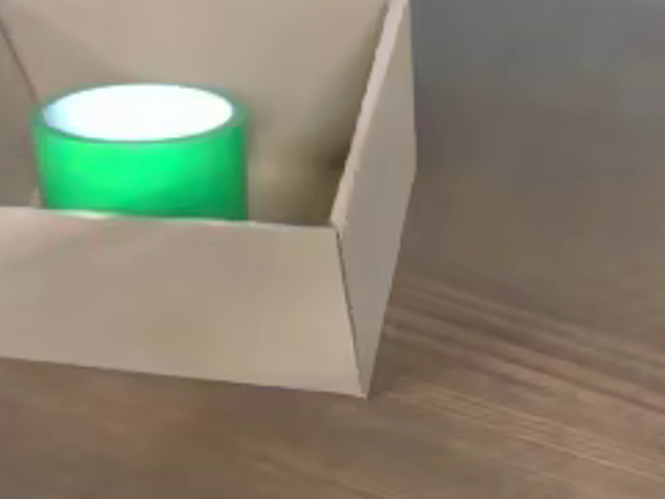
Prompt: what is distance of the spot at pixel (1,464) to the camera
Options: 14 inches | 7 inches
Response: 14 inches

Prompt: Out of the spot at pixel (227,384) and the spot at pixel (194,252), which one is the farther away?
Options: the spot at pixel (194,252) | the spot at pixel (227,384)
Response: the spot at pixel (227,384)

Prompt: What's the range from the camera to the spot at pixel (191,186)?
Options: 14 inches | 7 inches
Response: 14 inches

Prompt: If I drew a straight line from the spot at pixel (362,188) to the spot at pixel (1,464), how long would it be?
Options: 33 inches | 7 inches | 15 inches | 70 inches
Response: 7 inches

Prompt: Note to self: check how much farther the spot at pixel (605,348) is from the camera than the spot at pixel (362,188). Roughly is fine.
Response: 2 inches

